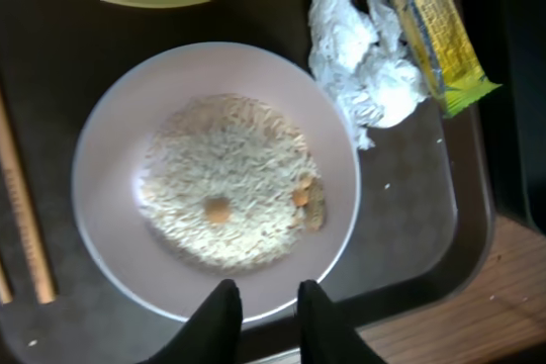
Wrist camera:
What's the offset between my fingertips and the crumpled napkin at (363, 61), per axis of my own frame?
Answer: Right by 2.0 inches / up by 2.1 inches / forward by 4.1 inches.
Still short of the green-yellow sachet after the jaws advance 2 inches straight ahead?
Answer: Yes.
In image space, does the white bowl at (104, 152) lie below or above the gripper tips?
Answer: Above.
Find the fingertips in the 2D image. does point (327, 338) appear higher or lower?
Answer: Lower.
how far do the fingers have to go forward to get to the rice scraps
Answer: 3.1 inches.
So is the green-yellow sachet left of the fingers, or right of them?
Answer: Right.
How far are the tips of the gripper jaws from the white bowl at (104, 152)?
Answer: 3.7 inches.
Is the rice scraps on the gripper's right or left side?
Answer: Left.
